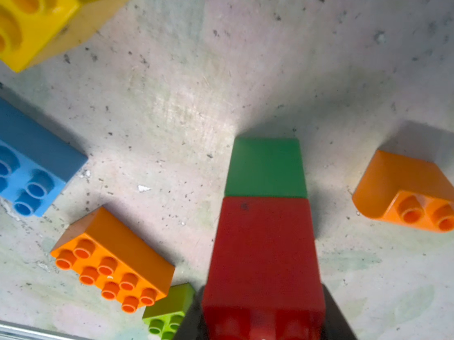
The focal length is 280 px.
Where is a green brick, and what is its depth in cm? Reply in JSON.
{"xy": [266, 168], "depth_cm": 11.6}
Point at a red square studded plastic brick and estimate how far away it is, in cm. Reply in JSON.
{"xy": [263, 249], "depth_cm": 8.4}
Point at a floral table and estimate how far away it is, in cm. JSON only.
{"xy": [412, 11], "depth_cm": 10.7}
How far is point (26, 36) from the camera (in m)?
0.078
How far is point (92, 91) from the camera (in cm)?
12.8
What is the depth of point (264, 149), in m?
0.128
